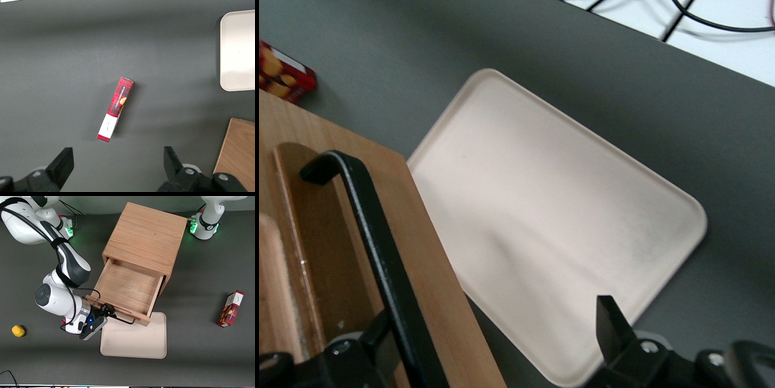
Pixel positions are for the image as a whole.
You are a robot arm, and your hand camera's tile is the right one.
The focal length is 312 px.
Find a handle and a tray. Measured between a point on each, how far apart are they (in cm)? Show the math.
Handle: at (380, 259), depth ≈ 12.9 cm
Tray: at (564, 234), depth ≈ 40.0 cm
Offset in the image plane ≈ 11.8 cm
Depth offset = 40.0 - 12.9 = 27.1 cm
Distance = √(offset in the image plane² + depth offset²) = √(11.8² + 27.1²) = 29.6 cm
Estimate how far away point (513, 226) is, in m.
0.423
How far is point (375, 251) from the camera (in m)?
0.130
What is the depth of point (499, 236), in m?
0.427
